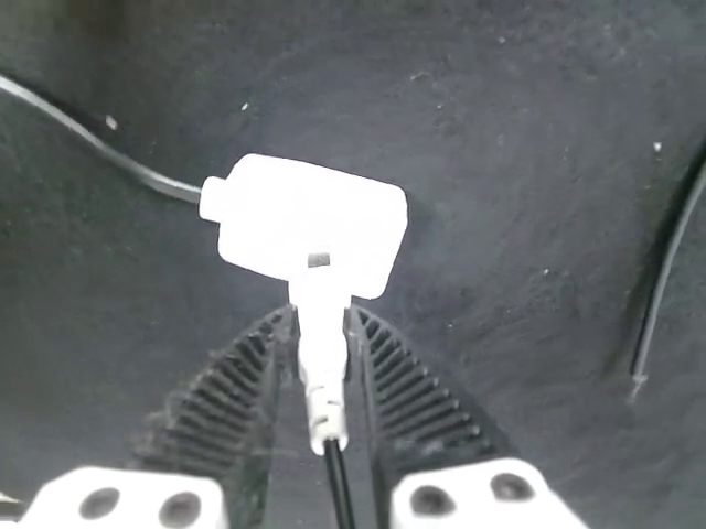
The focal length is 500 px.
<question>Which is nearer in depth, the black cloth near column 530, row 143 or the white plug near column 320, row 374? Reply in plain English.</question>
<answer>The black cloth near column 530, row 143 and the white plug near column 320, row 374 differ in depth, and the closer of them is the white plug.</answer>
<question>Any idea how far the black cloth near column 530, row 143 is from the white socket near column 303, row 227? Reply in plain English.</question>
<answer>A straight line from the black cloth near column 530, row 143 to the white socket near column 303, row 227 would be 6.9 cm long.</answer>
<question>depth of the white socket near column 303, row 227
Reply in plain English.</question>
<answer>In this image, the depth of the white socket near column 303, row 227 is roughly 13.2 cm.</answer>
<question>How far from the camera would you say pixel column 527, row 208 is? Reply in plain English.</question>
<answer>Pixel column 527, row 208 sits 15.1 cm from the camera.</answer>
